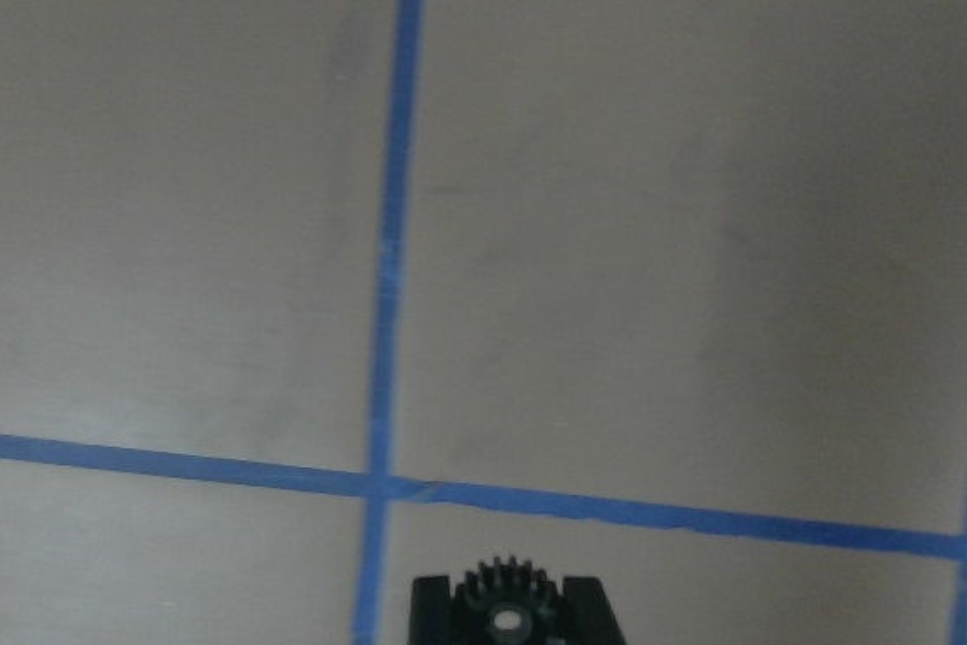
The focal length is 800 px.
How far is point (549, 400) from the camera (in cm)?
31.7
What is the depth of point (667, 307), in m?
0.313
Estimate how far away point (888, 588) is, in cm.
32.0
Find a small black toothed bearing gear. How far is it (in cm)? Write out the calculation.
Pixel: (505, 609)
Endpoints: (452, 624), (560, 620)
Size in the image = √((560 − 452)² + (624 − 620)²) = 108 px
Real size ≈ 1.9 cm
Depth = focal length × real size / size in the image = 800 × 1.9 / 108 = 14.1 cm
